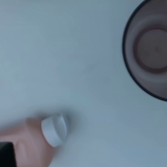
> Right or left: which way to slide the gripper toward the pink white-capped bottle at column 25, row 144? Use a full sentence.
Relative to the gripper, the pink white-capped bottle at column 25, row 144 is on the left.
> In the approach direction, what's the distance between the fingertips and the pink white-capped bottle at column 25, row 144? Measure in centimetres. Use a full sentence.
The axial distance from the jaws to the pink white-capped bottle at column 25, row 144 is 10.7 centimetres.
